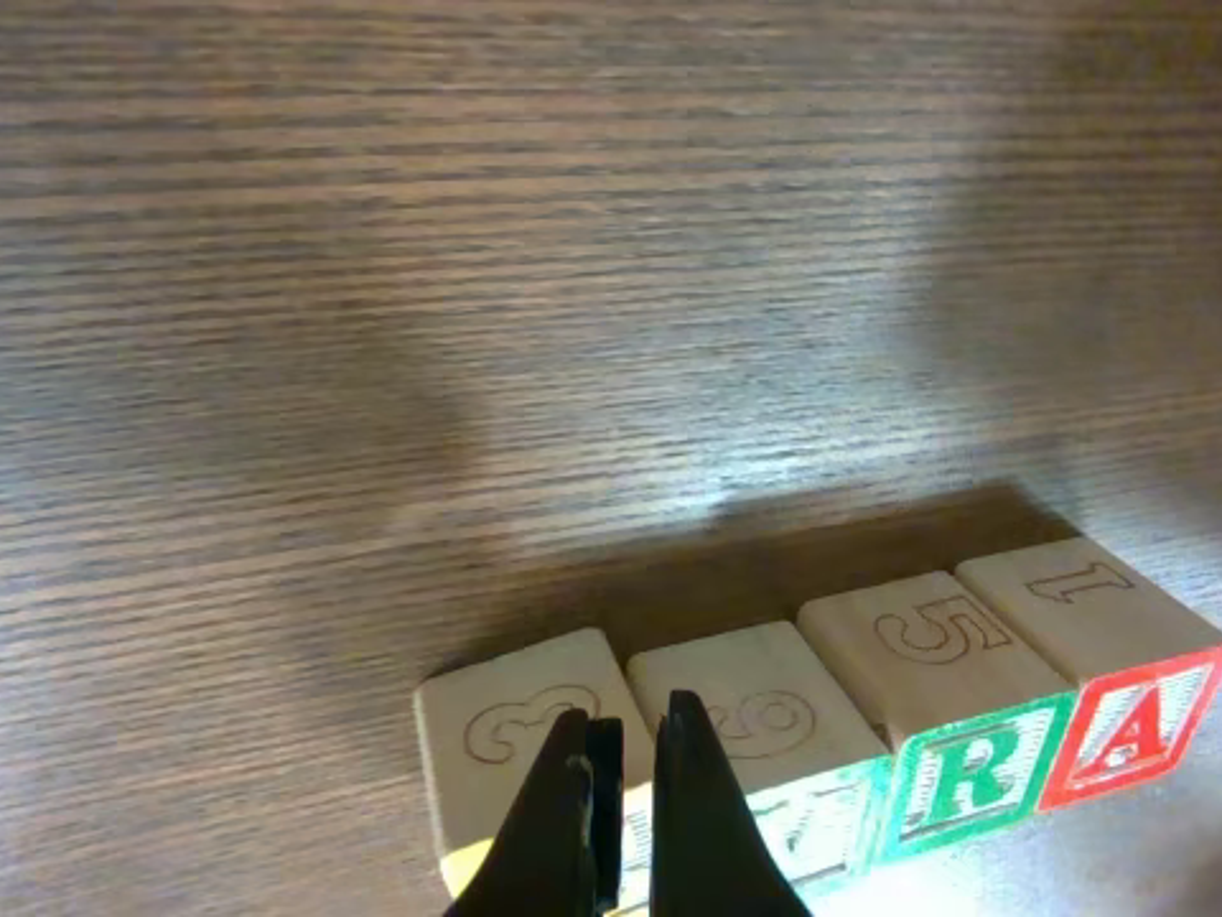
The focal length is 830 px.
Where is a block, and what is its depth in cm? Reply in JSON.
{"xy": [958, 696], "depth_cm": 11.8}
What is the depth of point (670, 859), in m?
0.06
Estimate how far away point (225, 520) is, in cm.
10.2
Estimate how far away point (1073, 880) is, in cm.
22.4
